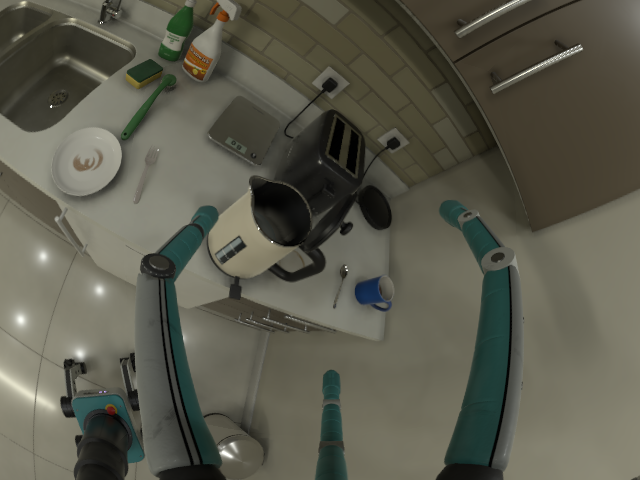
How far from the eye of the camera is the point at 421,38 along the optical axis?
480 mm

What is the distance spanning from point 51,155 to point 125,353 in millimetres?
1036

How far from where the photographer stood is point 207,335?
1211 millimetres

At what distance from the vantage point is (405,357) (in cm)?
67.7

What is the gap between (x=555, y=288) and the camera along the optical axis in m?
0.410

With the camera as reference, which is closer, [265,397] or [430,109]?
[430,109]

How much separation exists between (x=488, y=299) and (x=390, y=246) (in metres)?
0.914

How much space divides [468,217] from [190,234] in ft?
0.473

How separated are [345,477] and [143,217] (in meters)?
0.524

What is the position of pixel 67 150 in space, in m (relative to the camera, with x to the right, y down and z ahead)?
(-0.530, -0.188, 0.307)

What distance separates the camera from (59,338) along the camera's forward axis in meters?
0.661

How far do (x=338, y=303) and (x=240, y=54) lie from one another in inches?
31.80

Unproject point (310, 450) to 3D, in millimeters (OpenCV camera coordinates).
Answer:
(-37, 818, 730)

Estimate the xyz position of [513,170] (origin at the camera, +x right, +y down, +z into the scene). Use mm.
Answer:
(381, -137, 376)

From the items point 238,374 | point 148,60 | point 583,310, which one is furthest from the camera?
point 238,374

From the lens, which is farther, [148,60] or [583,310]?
[148,60]

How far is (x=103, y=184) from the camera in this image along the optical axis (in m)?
0.355

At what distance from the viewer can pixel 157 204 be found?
17.45 inches

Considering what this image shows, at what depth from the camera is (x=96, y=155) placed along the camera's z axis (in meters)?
0.358

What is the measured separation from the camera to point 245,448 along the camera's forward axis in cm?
78.3

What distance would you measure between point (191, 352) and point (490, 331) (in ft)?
4.646

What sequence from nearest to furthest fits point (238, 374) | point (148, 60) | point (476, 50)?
point (476, 50) → point (148, 60) → point (238, 374)

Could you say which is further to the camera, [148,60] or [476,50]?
[148,60]
